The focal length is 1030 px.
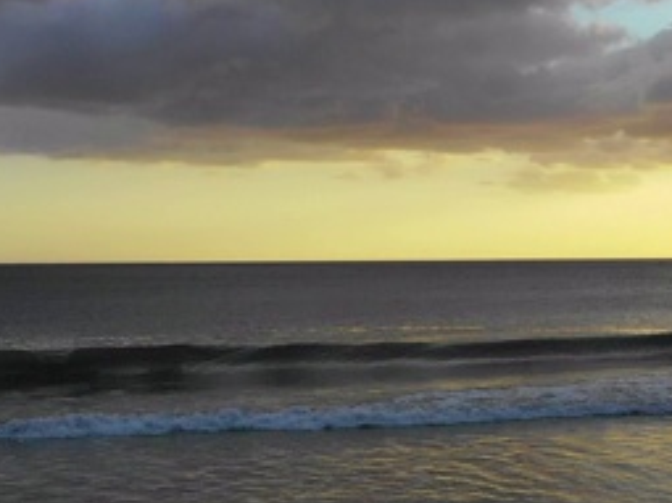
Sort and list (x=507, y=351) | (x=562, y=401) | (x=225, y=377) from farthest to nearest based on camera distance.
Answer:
(x=507, y=351) → (x=225, y=377) → (x=562, y=401)

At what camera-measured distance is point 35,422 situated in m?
27.9

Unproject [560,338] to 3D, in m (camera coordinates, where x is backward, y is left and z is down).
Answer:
(-54.62, -12.15, 4.72)

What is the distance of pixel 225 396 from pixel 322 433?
9.07 metres

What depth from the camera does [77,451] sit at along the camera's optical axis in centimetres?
2500

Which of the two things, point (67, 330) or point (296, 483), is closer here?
point (296, 483)

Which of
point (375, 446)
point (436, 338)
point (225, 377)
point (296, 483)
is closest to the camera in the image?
point (296, 483)

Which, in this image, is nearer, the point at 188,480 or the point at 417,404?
the point at 188,480

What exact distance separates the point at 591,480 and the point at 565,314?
5880cm

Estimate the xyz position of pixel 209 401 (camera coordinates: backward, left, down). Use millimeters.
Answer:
(-33513, 4017, 4874)

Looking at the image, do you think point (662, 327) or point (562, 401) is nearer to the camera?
point (562, 401)

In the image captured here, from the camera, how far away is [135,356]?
48123mm

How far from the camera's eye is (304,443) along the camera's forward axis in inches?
979

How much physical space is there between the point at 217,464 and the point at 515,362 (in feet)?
79.5

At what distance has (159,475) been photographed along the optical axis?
862 inches

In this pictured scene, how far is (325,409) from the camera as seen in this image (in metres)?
29.4

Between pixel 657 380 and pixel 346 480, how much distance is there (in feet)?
54.0

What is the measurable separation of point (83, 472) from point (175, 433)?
15.6ft

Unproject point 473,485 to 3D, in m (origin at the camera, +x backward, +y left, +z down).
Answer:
(-19.71, -2.68, 4.60)

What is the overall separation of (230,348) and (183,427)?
2360 centimetres

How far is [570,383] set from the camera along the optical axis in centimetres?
3529

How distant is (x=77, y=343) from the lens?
193ft

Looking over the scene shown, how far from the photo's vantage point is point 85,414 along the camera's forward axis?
98.6 feet
